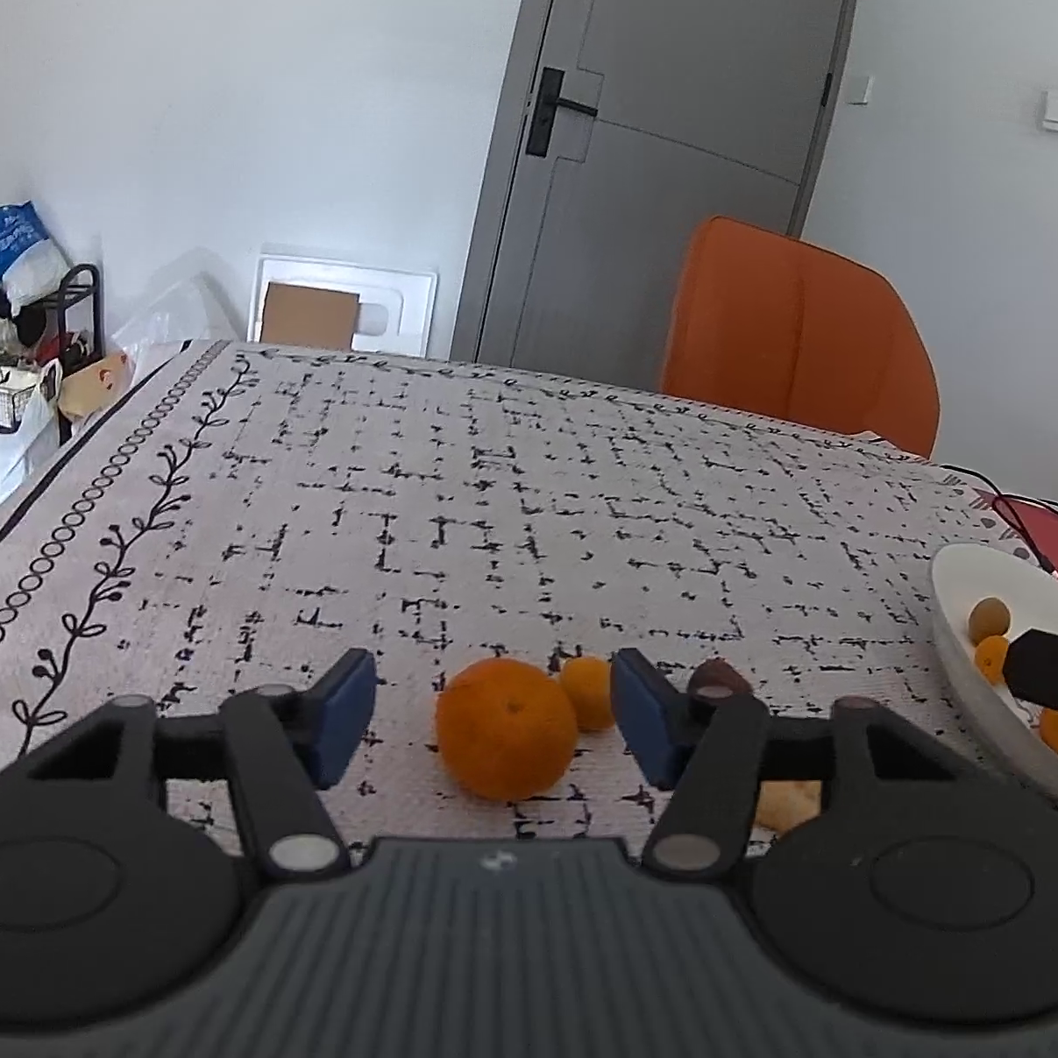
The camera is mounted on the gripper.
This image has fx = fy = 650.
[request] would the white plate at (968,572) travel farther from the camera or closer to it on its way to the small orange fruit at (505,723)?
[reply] Closer
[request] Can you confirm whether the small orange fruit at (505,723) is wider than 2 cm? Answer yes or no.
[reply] Yes
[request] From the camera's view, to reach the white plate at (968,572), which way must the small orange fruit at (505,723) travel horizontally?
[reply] Right
